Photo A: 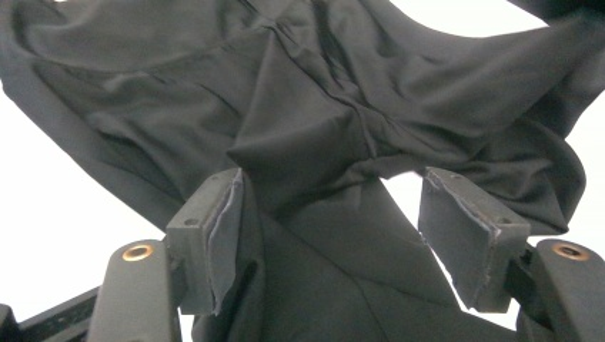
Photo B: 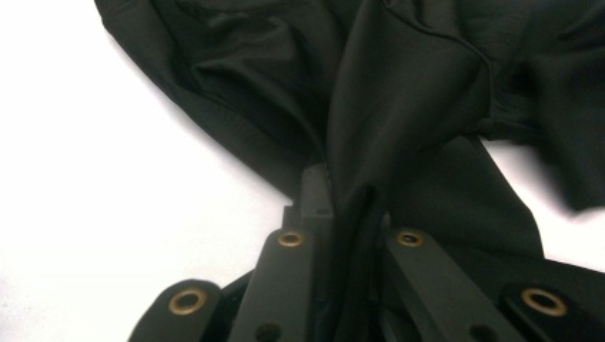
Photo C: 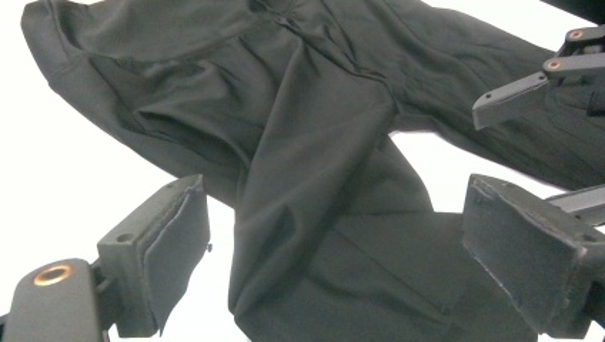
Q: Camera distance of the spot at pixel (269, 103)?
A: 229 mm
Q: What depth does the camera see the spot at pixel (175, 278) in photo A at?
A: 62 mm
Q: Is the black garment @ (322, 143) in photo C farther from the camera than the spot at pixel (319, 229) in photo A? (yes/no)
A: yes
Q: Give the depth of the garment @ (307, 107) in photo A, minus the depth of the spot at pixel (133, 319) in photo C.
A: 135 mm
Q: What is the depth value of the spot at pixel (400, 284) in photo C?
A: 154 mm
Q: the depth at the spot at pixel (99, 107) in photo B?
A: 156 mm
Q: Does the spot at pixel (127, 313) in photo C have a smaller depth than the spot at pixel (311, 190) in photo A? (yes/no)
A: yes
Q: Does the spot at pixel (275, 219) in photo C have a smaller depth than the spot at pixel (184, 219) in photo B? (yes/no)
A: no
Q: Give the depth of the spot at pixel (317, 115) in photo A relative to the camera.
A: 192 mm
